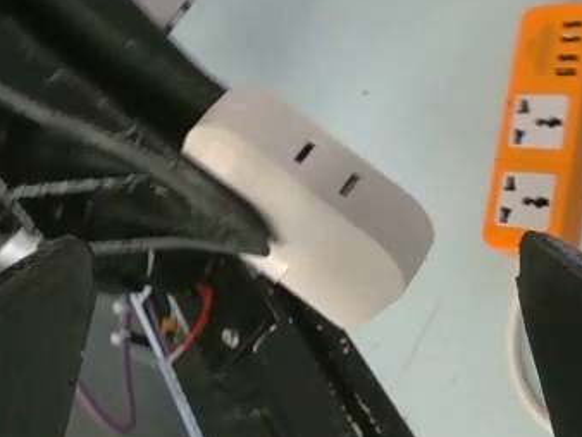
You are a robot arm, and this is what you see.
When the orange power strip at pixel 562,47 is moved to the plug at pixel 348,222, does it go right or left in the photo? Left
Is the plug at pixel 348,222 thinner than 2 cm in width? Write 1 for yes and 0 for no. 0
Looking from the plug at pixel 348,222 in the image, is the orange power strip at pixel 562,47 up or down? Up
Okay, so there's the plug at pixel 348,222. Is the orange power strip at pixel 562,47 closer to the camera than that, or farther? Farther
